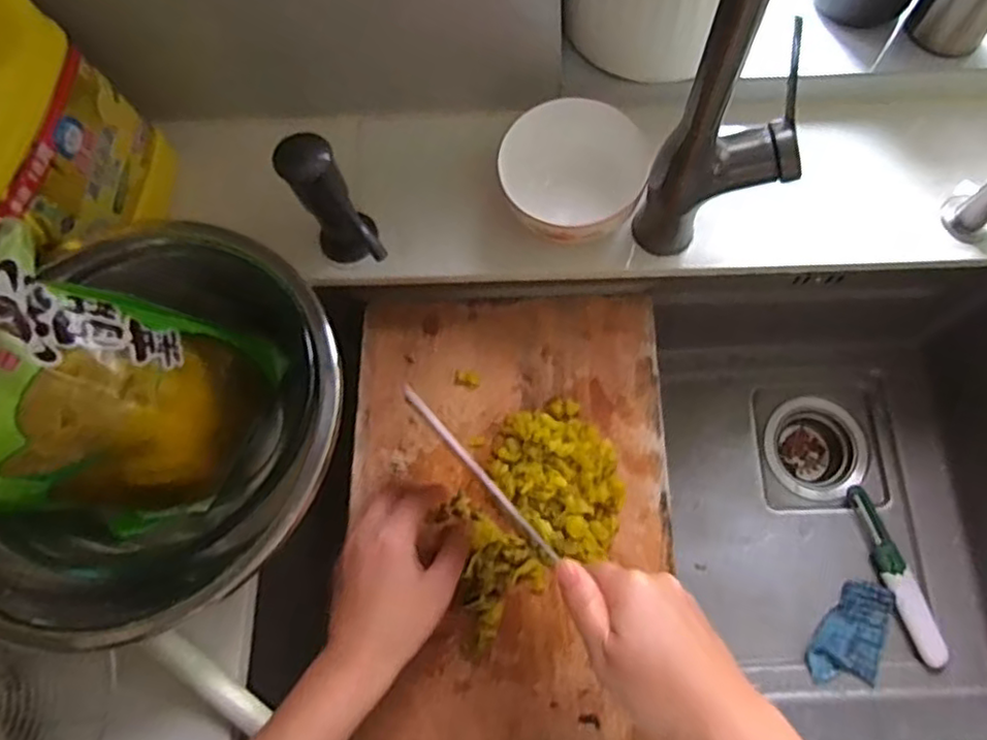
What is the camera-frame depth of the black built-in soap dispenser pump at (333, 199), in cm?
49.2
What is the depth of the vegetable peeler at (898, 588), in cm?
62.9
